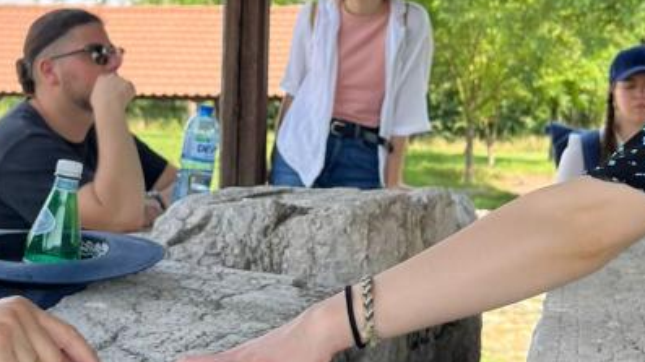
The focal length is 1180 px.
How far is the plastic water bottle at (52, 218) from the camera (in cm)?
237.7
